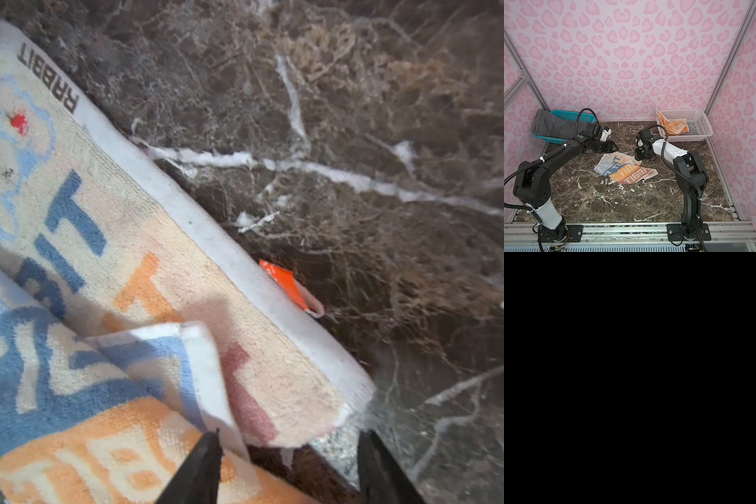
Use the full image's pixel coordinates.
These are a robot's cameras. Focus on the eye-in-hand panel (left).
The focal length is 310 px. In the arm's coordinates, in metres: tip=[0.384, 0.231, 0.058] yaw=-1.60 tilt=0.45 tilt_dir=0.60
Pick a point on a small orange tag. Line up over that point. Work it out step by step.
Small orange tag: at (286, 283)
Spot straight below the gripper: (308, 387)
Gap right in the picture ≈ -0.010 m
Gap up in the picture ≈ 0.043 m
Picture right, in the arm's axes = (cos(yaw), sin(yaw)) = (cos(-1.60), sin(-1.60)) = (-0.029, -1.000)
Picture up, in the arm's axes = (-sin(yaw), cos(yaw)) = (1.000, -0.029)
Move = gap right · picture right + gap up · picture up = -0.010 · (-0.029, -1.000) + 0.043 · (1.000, -0.029) = (0.043, 0.009) m
New position = tip + move = (0.384, 0.231) + (0.043, 0.009) = (0.427, 0.240) m
Distance to move = √(0.043² + 0.009²) = 0.044 m
Already lined up (within 0.02 m)? 0.044 ≥ 0.02, so no
